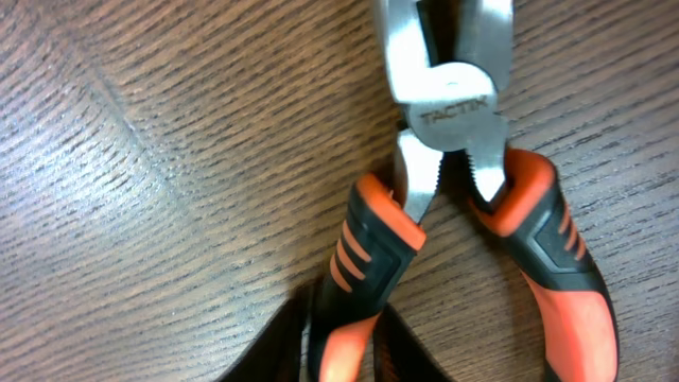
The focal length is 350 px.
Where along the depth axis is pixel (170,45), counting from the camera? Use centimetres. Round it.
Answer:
7
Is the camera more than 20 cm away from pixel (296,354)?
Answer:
Nope
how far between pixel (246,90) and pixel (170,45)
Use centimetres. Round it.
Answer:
2
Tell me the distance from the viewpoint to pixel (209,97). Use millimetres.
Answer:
76
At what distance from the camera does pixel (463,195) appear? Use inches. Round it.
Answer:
3
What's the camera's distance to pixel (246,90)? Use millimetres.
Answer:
75
